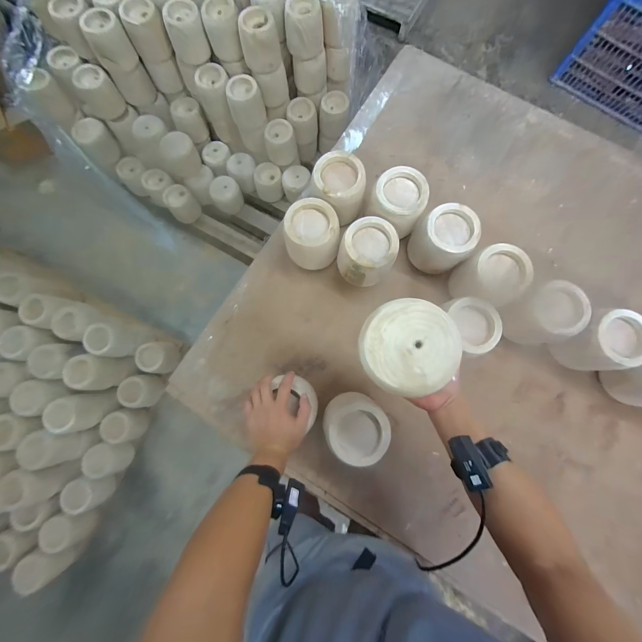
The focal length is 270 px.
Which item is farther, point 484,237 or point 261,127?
point 261,127

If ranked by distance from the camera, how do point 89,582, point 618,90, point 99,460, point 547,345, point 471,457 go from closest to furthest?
1. point 471,457
2. point 547,345
3. point 99,460
4. point 89,582
5. point 618,90

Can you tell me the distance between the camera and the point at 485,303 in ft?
1.87

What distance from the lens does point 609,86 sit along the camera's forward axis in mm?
1273

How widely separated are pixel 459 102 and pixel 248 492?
1.06 m

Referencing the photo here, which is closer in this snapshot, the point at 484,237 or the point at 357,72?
the point at 484,237

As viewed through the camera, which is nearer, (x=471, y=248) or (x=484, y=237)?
(x=471, y=248)

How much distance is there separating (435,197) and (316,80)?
777 millimetres

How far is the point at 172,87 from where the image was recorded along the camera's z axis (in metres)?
1.08

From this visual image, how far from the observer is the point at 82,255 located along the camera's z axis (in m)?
1.31

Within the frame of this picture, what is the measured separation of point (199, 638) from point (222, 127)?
1.44m

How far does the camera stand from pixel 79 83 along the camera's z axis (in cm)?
97.1

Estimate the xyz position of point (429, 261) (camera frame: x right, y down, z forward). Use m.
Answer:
(0.262, -0.145, 0.657)

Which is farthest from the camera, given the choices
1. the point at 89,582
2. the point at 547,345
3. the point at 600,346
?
the point at 89,582

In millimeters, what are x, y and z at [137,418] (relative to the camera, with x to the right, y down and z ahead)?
(-759, 404, 1121)

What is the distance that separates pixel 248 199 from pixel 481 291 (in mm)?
1077

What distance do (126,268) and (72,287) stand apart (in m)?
0.23

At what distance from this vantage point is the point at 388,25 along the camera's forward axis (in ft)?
4.61

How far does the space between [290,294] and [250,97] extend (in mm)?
839

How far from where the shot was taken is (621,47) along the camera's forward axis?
1.17 m

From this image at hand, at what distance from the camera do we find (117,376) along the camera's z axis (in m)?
1.09

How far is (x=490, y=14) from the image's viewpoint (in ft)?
4.71

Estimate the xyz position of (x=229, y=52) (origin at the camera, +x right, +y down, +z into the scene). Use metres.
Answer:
(-0.329, -0.960, 0.970)
